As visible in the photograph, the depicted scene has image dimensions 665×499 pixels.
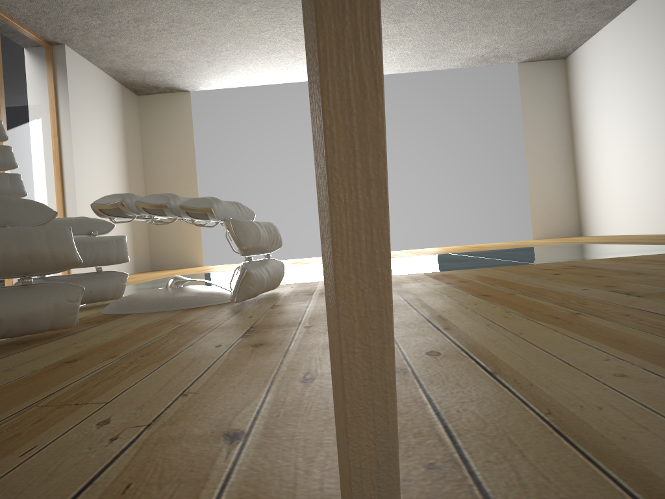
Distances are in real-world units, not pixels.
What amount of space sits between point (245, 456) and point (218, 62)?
6.87 metres

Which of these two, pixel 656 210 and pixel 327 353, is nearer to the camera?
pixel 327 353

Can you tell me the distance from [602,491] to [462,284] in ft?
5.58

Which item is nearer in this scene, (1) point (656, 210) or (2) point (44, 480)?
(2) point (44, 480)

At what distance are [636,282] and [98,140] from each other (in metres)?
6.16

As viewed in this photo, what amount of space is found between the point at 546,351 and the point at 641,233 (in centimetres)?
620

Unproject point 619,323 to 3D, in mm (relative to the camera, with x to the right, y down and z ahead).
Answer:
(529, 169, 1059)

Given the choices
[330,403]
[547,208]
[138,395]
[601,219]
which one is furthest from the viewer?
[547,208]

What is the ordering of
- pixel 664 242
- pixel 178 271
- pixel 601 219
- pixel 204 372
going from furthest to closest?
pixel 601 219 > pixel 178 271 > pixel 664 242 > pixel 204 372

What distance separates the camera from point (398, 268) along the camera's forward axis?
11.7 feet

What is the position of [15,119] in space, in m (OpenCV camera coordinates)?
(-2.85, -1.01, 5.18)

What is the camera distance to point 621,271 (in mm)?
2121

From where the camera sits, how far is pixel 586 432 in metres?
0.53

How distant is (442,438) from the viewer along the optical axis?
54 cm

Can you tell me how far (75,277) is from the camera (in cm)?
239

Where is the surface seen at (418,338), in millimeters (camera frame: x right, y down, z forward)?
(162, 199, 1081)

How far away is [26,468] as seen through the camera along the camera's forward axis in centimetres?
55

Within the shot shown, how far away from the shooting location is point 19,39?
535 cm

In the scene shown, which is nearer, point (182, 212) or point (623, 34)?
point (182, 212)

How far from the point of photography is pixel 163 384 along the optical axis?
863 mm

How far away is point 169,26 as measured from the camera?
18.7 feet

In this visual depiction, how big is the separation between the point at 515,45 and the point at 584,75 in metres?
1.02

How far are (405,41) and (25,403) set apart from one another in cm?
649
